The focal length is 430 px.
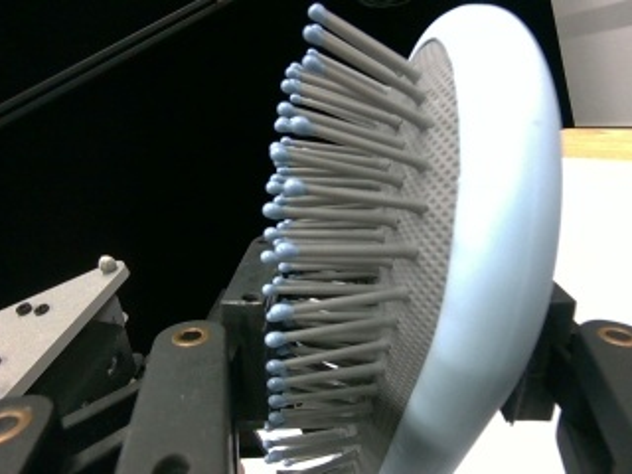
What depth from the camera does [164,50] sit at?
1.037 meters

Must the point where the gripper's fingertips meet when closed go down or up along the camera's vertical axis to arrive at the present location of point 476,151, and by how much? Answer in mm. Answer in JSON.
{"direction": "up", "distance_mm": 18}

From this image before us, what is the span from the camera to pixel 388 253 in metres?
0.072

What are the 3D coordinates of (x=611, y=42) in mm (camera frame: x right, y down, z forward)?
(916, -604, 1273)

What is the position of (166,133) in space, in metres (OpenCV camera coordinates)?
(-0.368, -0.257, 1.084)

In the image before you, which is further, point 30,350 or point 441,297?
point 30,350

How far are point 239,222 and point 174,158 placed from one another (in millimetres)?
243

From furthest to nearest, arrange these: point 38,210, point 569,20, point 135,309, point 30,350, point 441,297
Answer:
point 569,20
point 135,309
point 38,210
point 30,350
point 441,297

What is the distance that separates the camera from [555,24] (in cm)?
138.4

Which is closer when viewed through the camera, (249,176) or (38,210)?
(38,210)

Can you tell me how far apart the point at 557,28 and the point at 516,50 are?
1.678m

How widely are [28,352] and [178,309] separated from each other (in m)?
1.102

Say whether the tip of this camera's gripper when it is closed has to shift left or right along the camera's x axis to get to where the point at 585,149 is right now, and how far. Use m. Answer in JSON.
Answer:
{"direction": "right", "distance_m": 0.301}

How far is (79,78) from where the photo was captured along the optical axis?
0.967m

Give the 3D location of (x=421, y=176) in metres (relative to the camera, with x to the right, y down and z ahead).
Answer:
(0.018, -0.010, 0.070)

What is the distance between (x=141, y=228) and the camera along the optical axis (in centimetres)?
110.8

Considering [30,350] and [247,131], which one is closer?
[30,350]

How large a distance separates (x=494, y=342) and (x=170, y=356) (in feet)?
0.159

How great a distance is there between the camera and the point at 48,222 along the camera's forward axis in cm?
101.4

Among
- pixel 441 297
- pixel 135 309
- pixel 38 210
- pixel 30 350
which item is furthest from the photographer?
pixel 135 309

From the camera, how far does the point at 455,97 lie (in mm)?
65

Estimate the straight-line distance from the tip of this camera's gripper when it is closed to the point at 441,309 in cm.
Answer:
5.0

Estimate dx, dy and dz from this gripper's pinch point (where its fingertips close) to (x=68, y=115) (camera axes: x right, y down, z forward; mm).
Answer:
(-563, -276, 865)

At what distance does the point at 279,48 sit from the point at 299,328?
1215 mm

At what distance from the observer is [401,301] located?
0.231 feet

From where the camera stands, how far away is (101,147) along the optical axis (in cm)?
102.3

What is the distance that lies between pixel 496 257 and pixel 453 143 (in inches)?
0.75
